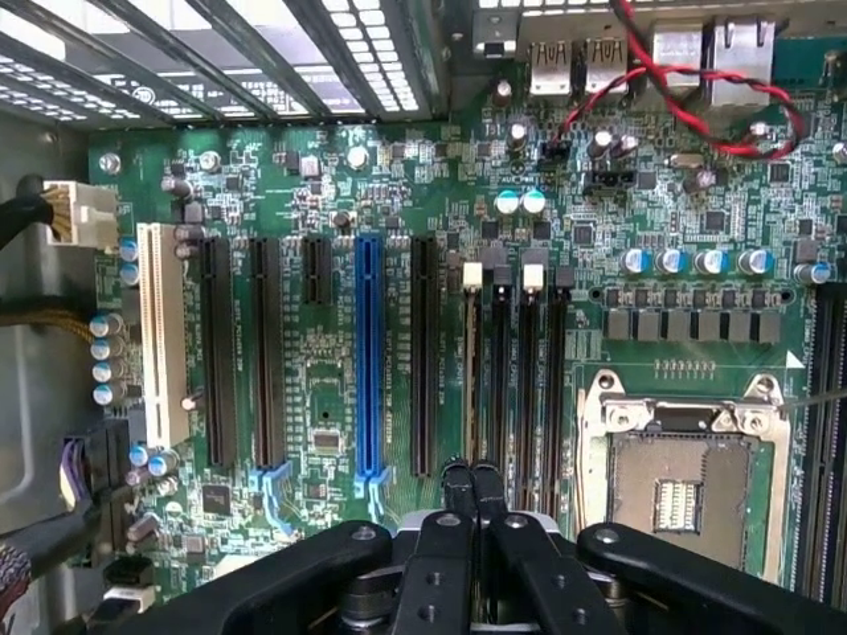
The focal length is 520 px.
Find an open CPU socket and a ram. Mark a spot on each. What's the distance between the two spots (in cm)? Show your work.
Open CPU socket: at (688, 483), depth ≈ 19.3 cm
Ram: at (473, 384), depth ≈ 19.4 cm
Difference across the image ≈ 8.9 cm
Depth difference = 19.4 − 19.3 = 0.1 cm
Distance = √(difference across the image² + depth difference²) = √(8.9² + 0.1²) = 8.9 cm
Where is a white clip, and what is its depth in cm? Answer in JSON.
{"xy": [473, 277], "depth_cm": 17.7}
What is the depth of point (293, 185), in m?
0.20
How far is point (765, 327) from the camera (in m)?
0.18
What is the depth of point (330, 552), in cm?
9.4
